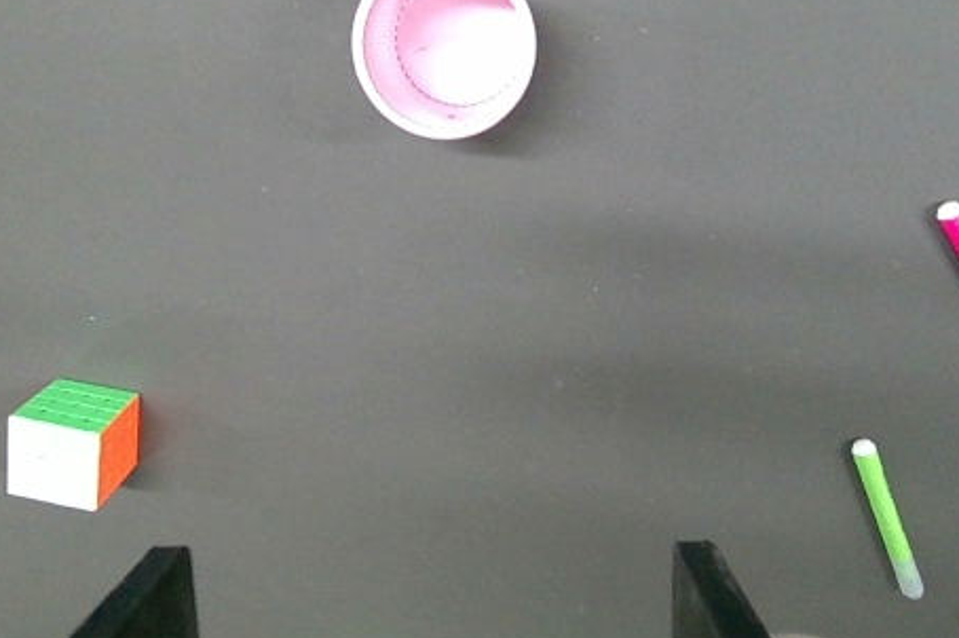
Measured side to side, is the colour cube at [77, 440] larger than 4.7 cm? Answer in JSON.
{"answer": true}
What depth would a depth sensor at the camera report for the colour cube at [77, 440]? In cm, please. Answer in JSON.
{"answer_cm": 52.6}
